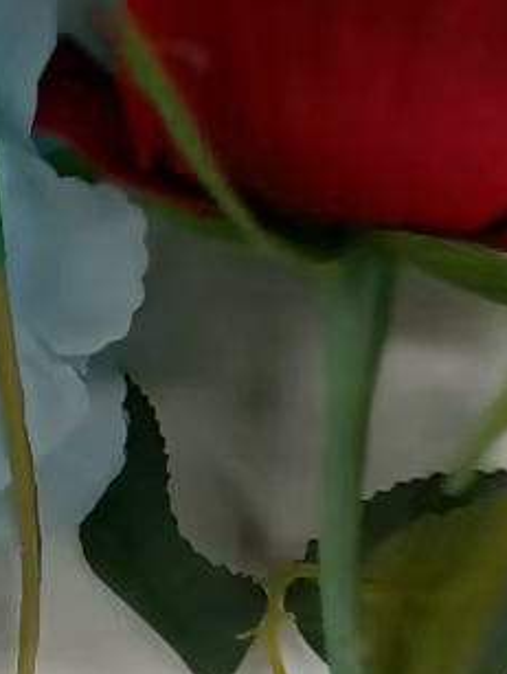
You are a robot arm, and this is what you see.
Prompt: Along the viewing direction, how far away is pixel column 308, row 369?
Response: About 12.8 cm

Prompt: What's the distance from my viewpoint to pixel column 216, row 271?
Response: About 12.8 cm

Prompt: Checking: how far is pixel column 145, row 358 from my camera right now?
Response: About 13.3 cm

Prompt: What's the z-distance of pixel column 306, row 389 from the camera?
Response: About 12.8 cm

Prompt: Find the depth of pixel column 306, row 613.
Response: About 13.2 cm

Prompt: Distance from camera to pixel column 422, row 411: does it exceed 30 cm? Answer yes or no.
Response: No

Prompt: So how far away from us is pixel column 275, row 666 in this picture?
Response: About 13.5 cm

